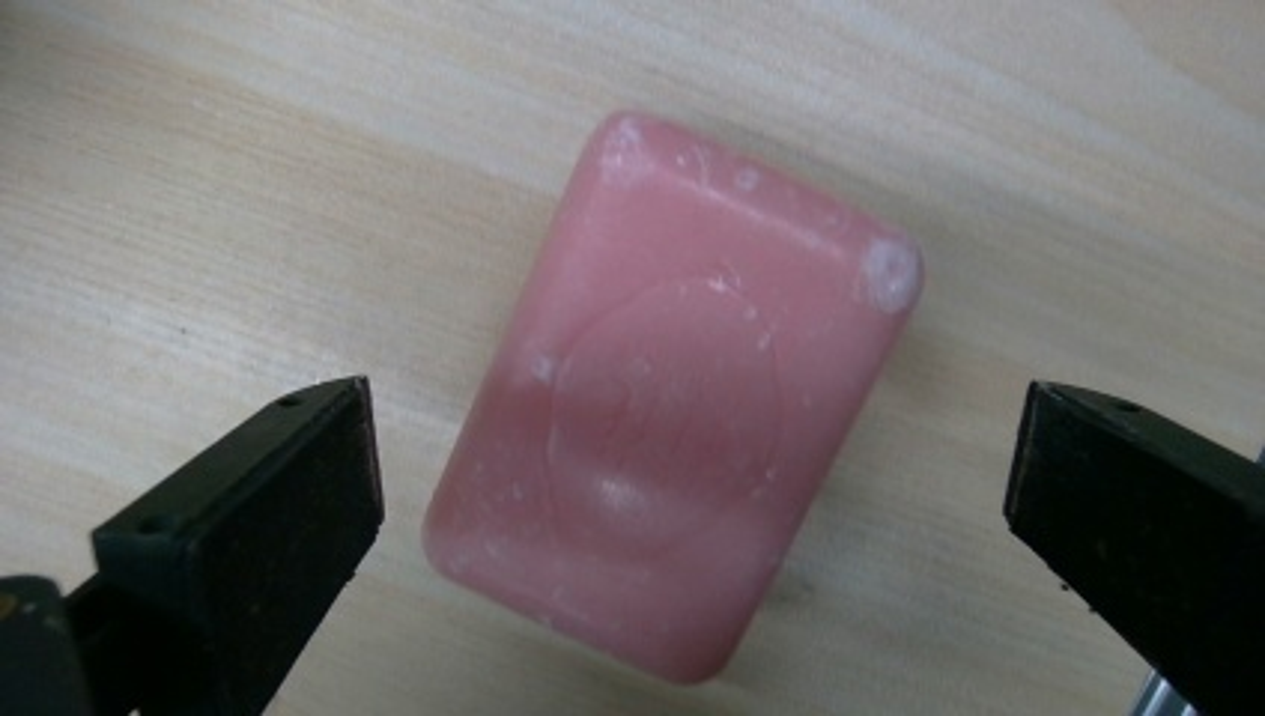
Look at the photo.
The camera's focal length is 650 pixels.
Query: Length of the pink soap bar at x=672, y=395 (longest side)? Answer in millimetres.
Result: About 76 mm.
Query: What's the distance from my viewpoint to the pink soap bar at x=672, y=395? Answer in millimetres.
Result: About 93 mm.
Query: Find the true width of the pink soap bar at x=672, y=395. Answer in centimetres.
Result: About 5.1 cm.
